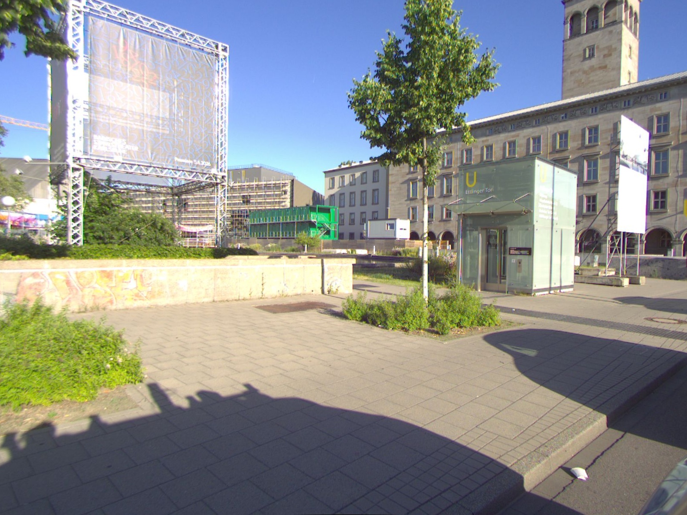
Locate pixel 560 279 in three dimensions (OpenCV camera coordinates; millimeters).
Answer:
(7374, 718, 14377)

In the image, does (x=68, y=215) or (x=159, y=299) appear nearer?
(x=159, y=299)

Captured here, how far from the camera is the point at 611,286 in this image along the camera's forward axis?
16334 millimetres

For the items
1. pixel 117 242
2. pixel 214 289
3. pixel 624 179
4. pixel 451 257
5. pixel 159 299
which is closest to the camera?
pixel 159 299

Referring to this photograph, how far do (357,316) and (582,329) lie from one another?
13.2 ft

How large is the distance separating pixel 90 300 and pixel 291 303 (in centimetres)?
386

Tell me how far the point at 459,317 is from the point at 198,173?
11970mm

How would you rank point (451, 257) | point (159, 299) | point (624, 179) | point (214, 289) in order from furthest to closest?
point (451, 257) > point (624, 179) > point (214, 289) > point (159, 299)

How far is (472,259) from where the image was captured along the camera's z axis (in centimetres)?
1488

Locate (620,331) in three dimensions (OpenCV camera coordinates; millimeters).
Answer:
(4895, 1248, 7488)

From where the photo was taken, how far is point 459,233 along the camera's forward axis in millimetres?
14998

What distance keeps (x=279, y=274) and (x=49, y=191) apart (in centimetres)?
1222

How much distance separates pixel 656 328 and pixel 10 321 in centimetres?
990

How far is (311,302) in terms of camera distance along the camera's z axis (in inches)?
378

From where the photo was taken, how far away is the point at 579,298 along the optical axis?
1237 cm

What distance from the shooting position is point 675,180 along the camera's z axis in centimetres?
4626

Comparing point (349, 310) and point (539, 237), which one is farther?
point (539, 237)

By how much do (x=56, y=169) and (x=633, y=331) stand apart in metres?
18.1

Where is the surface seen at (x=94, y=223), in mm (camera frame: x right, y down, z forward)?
(-8765, -1154, 15128)

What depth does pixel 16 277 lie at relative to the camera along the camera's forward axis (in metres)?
7.21

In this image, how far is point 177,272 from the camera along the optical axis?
8.96 metres

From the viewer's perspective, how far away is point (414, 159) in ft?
26.6

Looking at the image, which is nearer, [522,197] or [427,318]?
[427,318]
